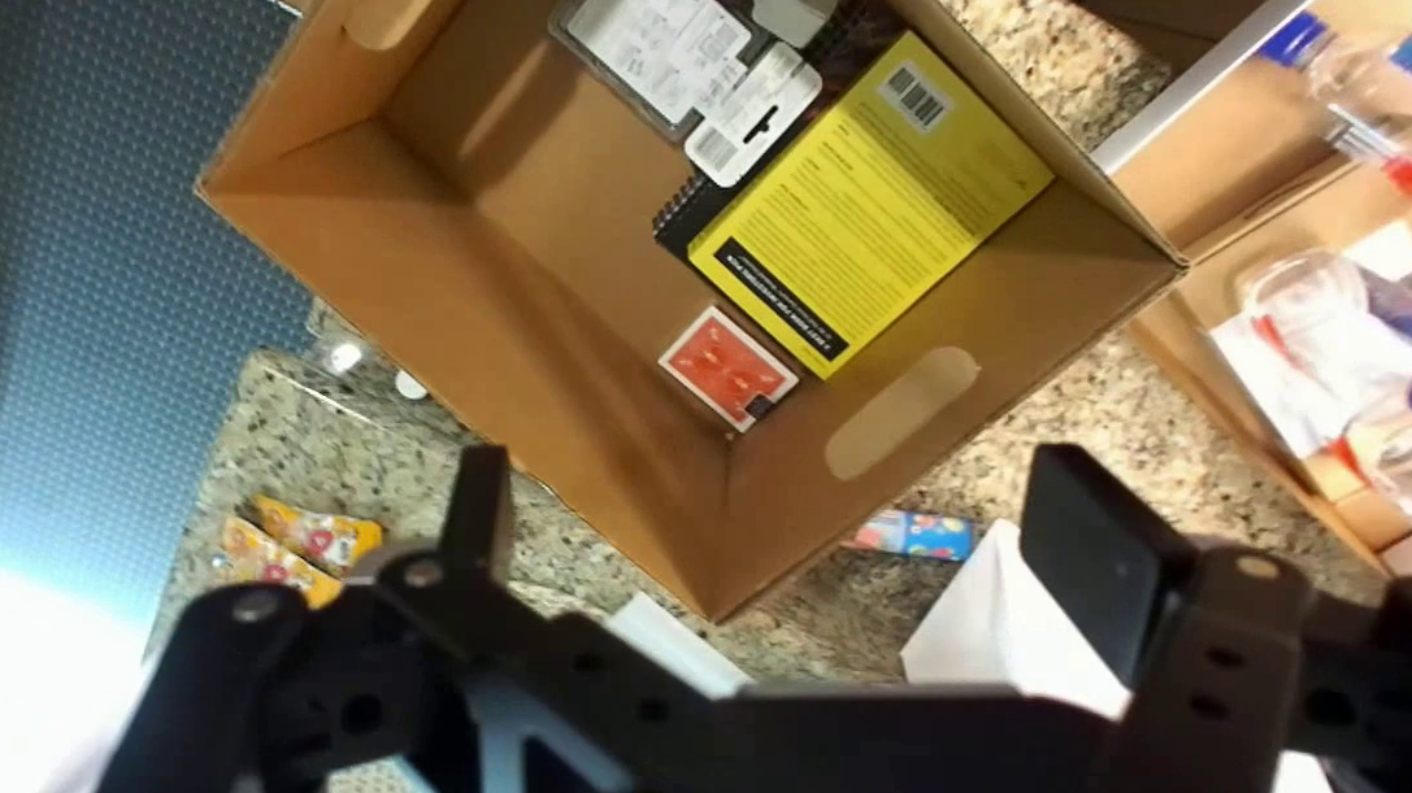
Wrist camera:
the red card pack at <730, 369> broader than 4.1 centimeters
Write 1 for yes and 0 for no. 1
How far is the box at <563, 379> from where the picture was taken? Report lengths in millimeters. 652 millimeters.
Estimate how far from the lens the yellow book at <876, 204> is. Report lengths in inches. 26 inches.
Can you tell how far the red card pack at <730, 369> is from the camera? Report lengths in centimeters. 75 centimeters.
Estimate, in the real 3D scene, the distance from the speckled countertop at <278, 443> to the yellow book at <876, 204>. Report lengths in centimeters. 48 centimeters.
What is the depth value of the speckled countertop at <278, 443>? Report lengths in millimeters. 742 millimeters.
